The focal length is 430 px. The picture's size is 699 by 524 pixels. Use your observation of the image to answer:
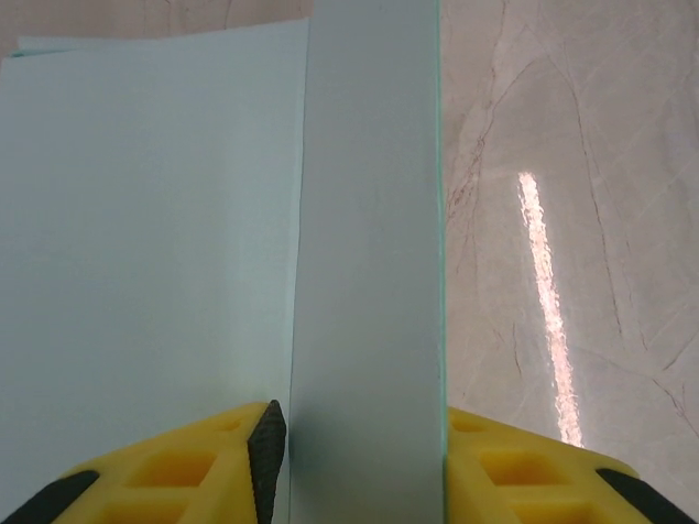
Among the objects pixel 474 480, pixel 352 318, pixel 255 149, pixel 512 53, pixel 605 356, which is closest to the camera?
pixel 474 480

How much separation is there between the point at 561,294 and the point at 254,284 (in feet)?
0.35

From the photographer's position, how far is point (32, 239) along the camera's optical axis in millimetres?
138

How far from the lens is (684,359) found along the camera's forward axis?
14.9 cm

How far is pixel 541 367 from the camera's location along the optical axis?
149 millimetres

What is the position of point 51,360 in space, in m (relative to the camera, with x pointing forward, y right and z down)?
(0.129, -0.091, 0.030)

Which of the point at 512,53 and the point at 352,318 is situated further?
the point at 512,53

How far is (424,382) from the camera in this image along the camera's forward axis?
0.07 metres

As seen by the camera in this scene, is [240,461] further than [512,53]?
No

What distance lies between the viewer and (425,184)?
0.08 meters

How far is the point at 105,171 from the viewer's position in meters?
0.14

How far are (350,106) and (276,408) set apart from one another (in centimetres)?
6.8

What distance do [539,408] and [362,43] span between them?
126mm

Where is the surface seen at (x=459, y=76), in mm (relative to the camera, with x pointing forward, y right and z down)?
(176, 45, -75)

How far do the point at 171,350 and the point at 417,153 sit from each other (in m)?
0.09

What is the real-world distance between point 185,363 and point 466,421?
0.08m

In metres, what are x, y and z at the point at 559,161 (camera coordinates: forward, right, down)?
(0.167, 0.081, -0.039)

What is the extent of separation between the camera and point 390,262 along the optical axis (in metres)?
0.08

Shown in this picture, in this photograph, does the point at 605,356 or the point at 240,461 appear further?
the point at 605,356

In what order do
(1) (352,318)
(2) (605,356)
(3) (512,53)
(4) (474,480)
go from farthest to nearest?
(3) (512,53) → (2) (605,356) → (1) (352,318) → (4) (474,480)

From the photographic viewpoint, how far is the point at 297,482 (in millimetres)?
86

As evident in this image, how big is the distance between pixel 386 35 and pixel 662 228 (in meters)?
0.13

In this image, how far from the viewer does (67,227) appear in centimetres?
13.7
